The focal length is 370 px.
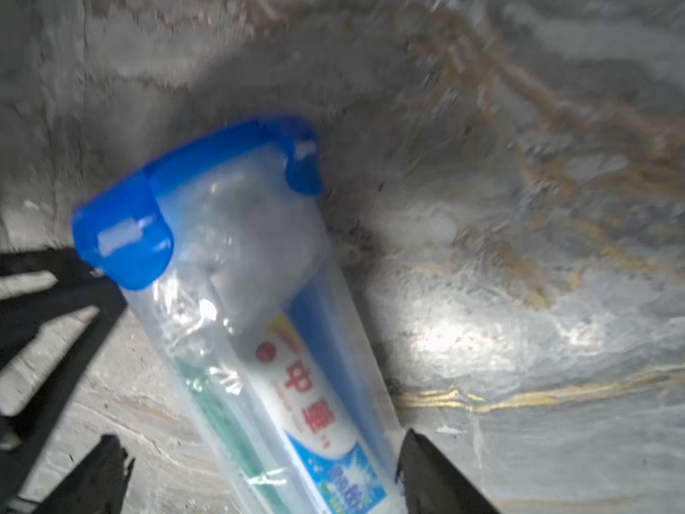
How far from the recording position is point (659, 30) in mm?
133

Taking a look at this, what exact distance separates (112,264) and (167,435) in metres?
0.165

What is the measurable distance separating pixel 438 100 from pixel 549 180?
0.047m

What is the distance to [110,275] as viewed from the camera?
0.111 meters

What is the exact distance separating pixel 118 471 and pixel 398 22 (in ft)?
0.541

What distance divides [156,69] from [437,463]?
195 millimetres

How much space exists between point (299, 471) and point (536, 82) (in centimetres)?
15.2

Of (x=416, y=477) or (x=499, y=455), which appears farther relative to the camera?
(x=499, y=455)

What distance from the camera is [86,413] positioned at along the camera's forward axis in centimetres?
24.3

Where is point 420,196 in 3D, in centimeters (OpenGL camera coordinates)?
(3.0, 2.3, -15.9)

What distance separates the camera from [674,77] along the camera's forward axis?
5.33 inches

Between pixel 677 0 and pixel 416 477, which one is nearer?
pixel 416 477

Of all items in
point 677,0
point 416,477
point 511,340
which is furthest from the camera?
point 511,340

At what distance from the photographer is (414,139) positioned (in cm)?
15.4

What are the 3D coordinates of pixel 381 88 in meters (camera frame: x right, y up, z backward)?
(0.014, 0.063, -0.152)

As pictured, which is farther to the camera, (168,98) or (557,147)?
(168,98)

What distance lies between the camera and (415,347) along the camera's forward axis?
0.569 ft

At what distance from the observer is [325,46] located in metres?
0.153

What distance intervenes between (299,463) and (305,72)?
0.478 ft

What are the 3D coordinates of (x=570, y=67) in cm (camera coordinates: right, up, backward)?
(7.4, 5.9, -13.9)

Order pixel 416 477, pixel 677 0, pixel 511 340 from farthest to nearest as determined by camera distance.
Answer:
pixel 511 340, pixel 677 0, pixel 416 477

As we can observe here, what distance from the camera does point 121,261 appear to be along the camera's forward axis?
0.107m

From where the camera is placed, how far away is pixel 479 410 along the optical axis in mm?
173
